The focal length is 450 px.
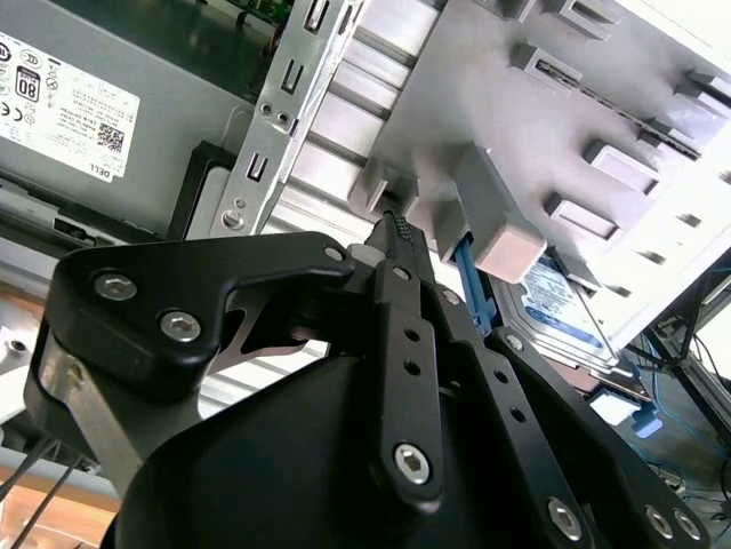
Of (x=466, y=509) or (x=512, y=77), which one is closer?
(x=466, y=509)

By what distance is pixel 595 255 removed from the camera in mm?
377

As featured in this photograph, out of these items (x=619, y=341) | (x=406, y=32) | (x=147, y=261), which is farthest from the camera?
(x=619, y=341)

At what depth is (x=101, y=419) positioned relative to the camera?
0.235ft

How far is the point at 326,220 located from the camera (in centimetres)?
37.7

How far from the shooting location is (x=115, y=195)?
200 mm

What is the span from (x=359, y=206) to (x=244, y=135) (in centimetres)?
18.9

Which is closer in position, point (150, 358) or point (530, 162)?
point (150, 358)

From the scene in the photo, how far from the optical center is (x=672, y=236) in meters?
0.372

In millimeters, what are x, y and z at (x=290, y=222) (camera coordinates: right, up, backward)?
(-61, 41, -380)

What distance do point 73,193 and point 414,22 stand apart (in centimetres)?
23.0

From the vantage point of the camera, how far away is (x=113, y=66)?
0.173 metres

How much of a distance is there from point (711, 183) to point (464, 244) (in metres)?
0.201

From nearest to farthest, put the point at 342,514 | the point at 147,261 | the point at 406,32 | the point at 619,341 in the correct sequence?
the point at 342,514, the point at 147,261, the point at 406,32, the point at 619,341

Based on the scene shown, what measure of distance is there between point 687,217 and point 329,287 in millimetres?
372

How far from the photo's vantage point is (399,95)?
322 mm

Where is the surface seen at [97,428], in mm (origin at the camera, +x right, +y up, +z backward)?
(-43, -26, -73)

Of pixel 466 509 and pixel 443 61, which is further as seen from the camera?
pixel 443 61

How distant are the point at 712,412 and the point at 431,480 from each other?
4.070 ft

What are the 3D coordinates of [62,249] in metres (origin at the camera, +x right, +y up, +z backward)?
(-0.138, 0.010, -0.205)

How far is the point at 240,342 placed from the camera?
10.5 cm

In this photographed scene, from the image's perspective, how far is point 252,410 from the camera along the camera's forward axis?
7.1 cm

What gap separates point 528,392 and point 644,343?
132.9cm
